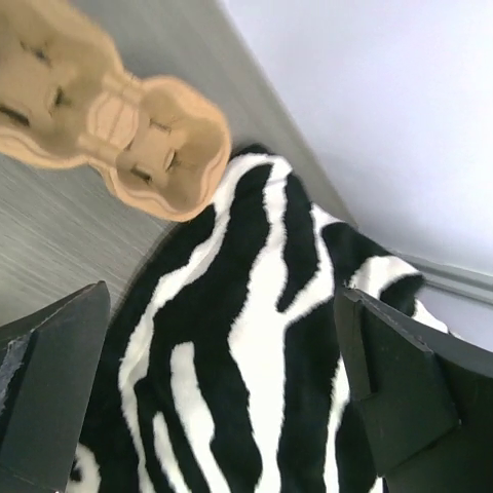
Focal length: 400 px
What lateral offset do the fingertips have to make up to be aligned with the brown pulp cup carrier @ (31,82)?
left 14 centimeters
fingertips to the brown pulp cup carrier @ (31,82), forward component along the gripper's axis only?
19 centimeters
